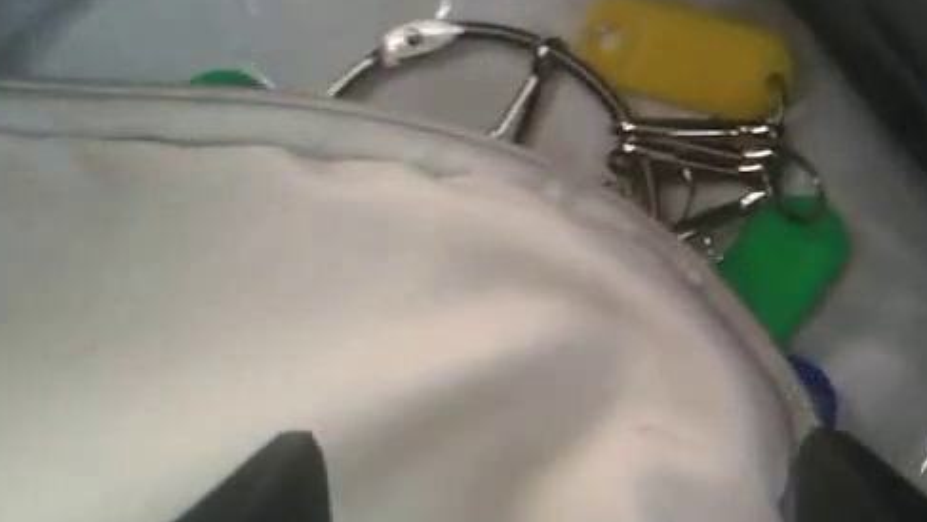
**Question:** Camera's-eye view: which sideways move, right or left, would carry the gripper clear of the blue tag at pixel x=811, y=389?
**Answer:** left

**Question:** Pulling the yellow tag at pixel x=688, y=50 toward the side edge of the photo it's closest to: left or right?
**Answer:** right

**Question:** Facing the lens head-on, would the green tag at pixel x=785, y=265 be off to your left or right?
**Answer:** left

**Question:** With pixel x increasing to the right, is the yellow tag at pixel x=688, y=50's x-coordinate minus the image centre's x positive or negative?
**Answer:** positive

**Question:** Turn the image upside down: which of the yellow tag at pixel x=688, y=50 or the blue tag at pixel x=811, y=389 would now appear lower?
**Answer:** the yellow tag

